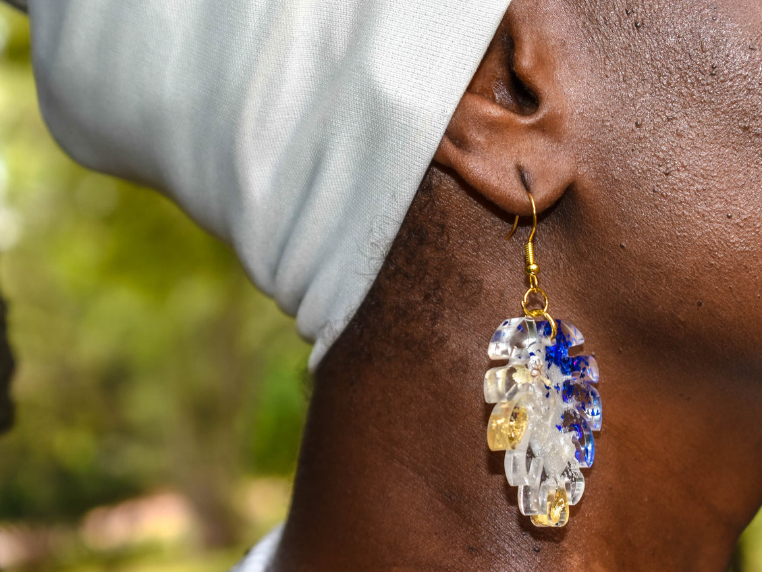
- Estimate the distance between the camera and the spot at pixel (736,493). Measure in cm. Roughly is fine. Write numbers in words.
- twenty-seven centimetres
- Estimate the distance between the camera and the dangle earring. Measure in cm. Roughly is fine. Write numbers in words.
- twenty-five centimetres
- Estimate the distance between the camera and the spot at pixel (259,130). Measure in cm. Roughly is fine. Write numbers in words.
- twenty-six centimetres
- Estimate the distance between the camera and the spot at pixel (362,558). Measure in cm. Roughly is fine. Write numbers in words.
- twenty-six centimetres
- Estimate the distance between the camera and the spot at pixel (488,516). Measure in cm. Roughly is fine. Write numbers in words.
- twenty-five centimetres
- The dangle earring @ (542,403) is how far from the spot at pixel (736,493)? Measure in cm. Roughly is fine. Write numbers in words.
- six centimetres
